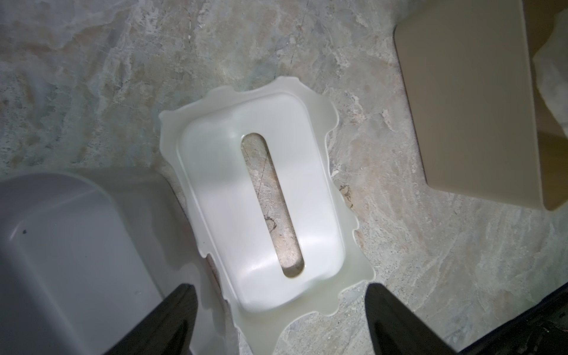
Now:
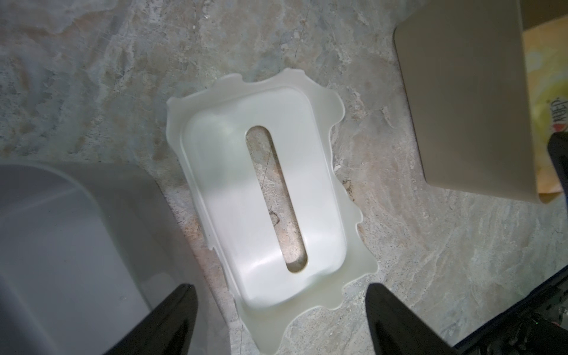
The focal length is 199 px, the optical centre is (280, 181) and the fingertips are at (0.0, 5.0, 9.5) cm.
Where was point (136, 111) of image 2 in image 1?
[134, 121]
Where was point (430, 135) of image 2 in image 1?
[432, 138]
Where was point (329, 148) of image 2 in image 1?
[326, 154]
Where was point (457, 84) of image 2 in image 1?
[459, 87]
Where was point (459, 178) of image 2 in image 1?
[463, 183]
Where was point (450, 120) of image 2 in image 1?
[451, 124]
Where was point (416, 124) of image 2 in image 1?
[418, 127]
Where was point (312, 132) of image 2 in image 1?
[308, 138]
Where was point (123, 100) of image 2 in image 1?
[121, 110]
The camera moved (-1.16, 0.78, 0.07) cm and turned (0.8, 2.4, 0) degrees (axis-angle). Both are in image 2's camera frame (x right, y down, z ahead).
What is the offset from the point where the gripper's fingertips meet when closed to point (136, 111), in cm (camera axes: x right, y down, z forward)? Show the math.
Same point in image 1: (134, 121)
Lens distortion: small
Corrected for the turn = (134, 121) rotated by (-0.8, -2.4, 0) degrees = (121, 122)
Shift in x = 121 − 136 = -15 px
Pixels from centre = 121 − 280 = -159 px
Depth = (focal length × move right − pixels from centre × move ahead) ÷ shift = (199 × (-1.16) − (-159) × 0.07) ÷ (-15) = (-230.84 − (-11.13)) ÷ (-15) = -219.71 ÷ (-15) = 14.6 cm
Right of the camera ≈ -10.5 cm
Down from the camera ≈ -4.8 cm
Offset = (right, down, depth) − fingertips = (-10.5, -4.8, 14.6) − (0.0, 5.0, 9.5) = (-10.5, -9.8, 5.1) cm
Between the fingers? no
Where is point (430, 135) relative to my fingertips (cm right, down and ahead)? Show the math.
Same point in image 1: (432, 138)
Lens distortion: small
Corrected for the turn = (432, 138) rotated by (-0.8, -2.4, 0) degrees = (419, 142)
Shift in x = 419 − 430 = -11 px
Pixels from centre = 419 − 280 = 139 px
Depth = (focal length × move right − pixels from centre × move ahead) ÷ shift = (199 × (-1.16) − 139 × 0.07) ÷ (-11) = (-230.84 − 9.73) ÷ (-11) = -240.57 ÷ (-11) = 21.9 cm
Right of the camera ≈ 16.6 cm
Down from the camera ≈ -4.8 cm
Offset = (right, down, depth) − fingertips = (16.6, -4.8, 21.9) − (0.0, 5.0, 9.5) = (16.6, -9.8, 12.4) cm
Between the fingers? no
